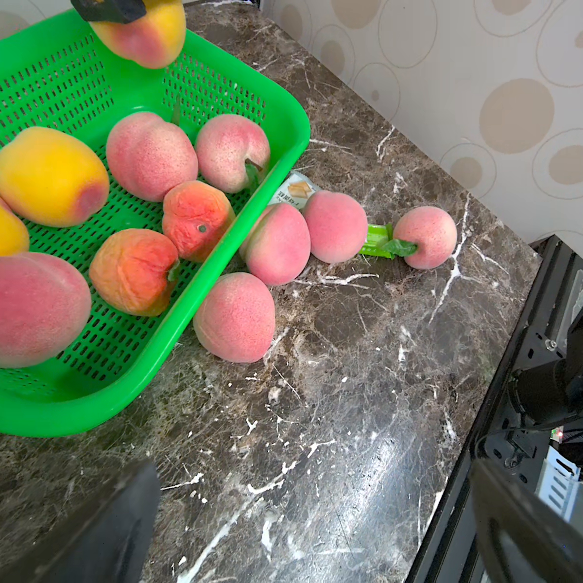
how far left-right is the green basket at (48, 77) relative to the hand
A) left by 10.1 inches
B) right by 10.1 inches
A

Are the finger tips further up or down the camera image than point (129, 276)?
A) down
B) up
A

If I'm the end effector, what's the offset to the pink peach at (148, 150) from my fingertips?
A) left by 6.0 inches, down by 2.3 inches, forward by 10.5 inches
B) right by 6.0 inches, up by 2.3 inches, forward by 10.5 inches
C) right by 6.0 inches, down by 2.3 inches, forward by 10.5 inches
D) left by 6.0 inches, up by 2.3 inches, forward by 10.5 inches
D

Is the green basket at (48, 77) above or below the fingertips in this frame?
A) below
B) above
B

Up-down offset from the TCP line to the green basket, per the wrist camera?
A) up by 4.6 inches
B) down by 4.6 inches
A

